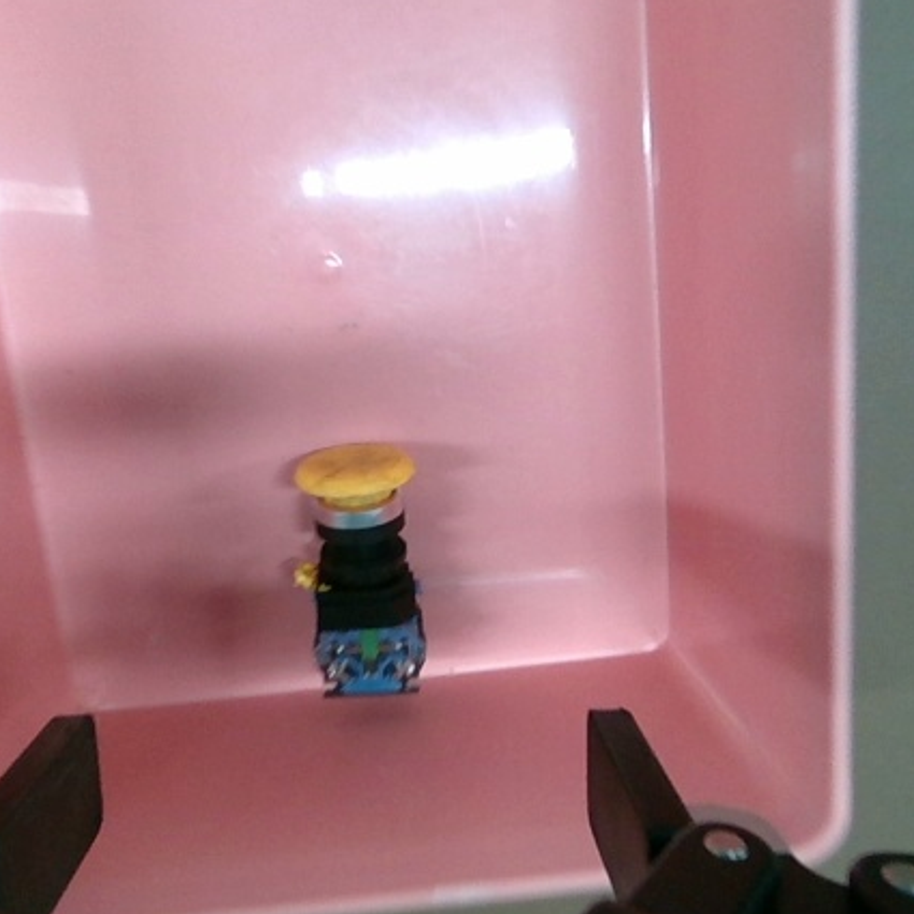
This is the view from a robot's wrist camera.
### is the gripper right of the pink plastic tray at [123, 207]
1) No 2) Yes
2

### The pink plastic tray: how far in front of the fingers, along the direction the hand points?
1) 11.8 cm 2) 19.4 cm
1

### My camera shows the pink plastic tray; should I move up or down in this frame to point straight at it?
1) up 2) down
1

